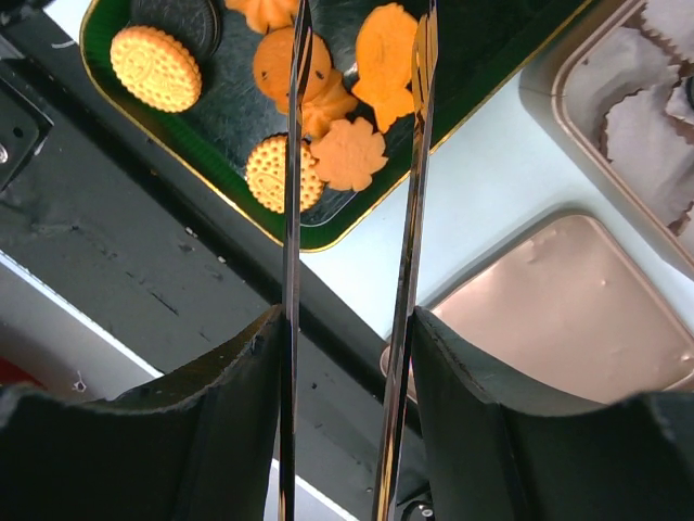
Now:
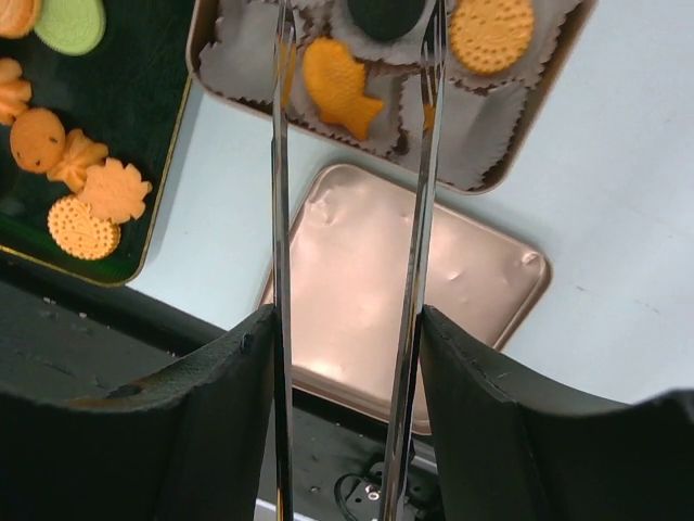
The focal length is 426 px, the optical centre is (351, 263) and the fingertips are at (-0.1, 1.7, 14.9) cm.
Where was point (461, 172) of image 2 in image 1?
out of view
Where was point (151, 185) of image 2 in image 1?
[386, 162]
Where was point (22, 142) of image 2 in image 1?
[274, 63]
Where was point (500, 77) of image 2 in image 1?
out of view
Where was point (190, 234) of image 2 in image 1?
[387, 221]
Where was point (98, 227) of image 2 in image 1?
[304, 182]
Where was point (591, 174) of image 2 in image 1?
out of view
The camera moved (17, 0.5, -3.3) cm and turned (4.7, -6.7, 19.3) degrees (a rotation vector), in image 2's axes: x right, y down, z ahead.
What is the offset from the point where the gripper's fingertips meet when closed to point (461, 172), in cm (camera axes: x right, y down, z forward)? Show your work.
Match in image 1: out of view, so can't triangulate
Depth ≈ 26.0 cm
Right of the camera = (x - centre x) · depth / focal length = (461 - 351) · 26.0 / 426 = 6.7 cm
Down from the camera = (y - centre y) · depth / focal length = (172 - 263) · 26.0 / 426 = -5.6 cm
Offset = (right, down, depth) - fingertips = (6.7, -5.6, 26.0) - (-0.1, 1.7, 14.9) = (6.8, -7.3, 11.1) cm
Would the fingertips close on that exact spot? no
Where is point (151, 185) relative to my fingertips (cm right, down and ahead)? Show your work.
Match in image 1: (386, 162)
Lens distortion: small
Without the rotation = (386, 162) rotated by (-4.7, 6.7, -19.3) degrees = (405, 183)
Shift in x = 405 - 151 = 254 px
Pixels from centre = 405 - 351 = 54 px
Depth = (focal length · move right - pixels from centre · move ahead) / shift = (426 · 17 - 54 · (-3.3)) / 254 = (7242 - (-178.2)) / 254 = 7420.2 / 254 = 29.2 cm
Right of the camera ≈ -13.9 cm
Down from the camera ≈ -5.4 cm
Offset = (right, down, depth) - fingertips = (-13.9, -5.4, 29.2) - (-0.1, 1.7, 14.9) = (-13.8, -7.1, 14.3) cm
Would the fingertips close on that exact spot? no
